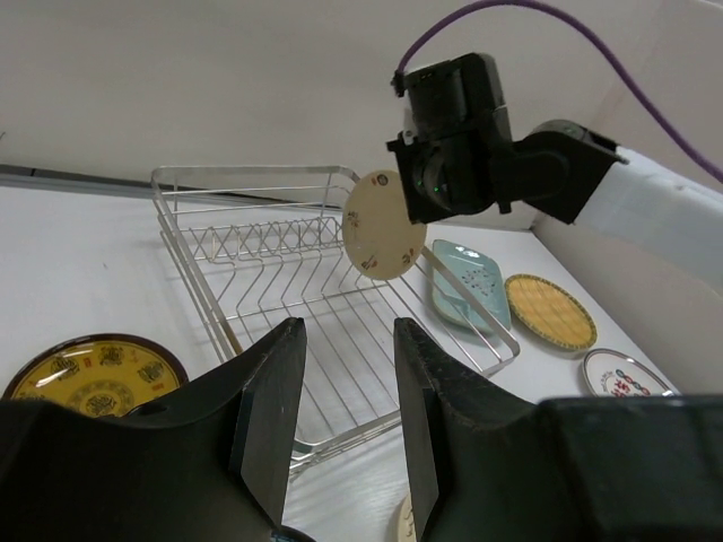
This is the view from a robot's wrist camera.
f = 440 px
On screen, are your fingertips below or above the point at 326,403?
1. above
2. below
1. above
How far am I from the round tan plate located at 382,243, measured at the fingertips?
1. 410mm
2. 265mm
1. 410mm
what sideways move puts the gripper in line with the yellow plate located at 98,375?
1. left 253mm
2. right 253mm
1. left 253mm
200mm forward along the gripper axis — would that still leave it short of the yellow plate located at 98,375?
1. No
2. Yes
1. No
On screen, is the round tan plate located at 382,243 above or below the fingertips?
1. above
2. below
1. above
